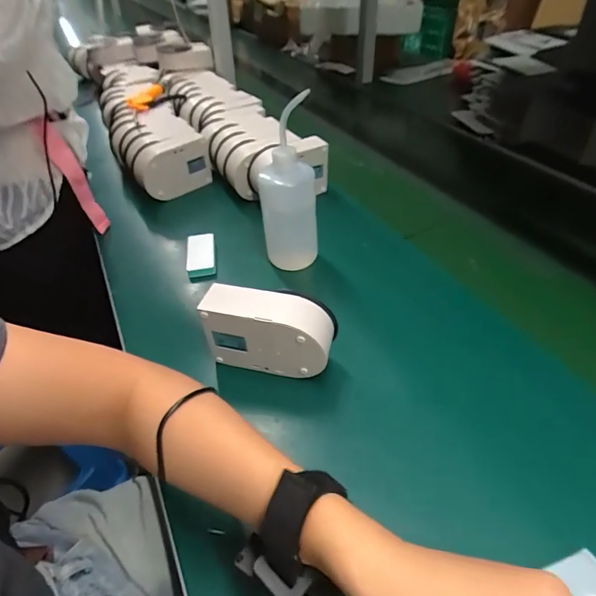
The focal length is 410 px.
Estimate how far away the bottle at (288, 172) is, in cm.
54.8
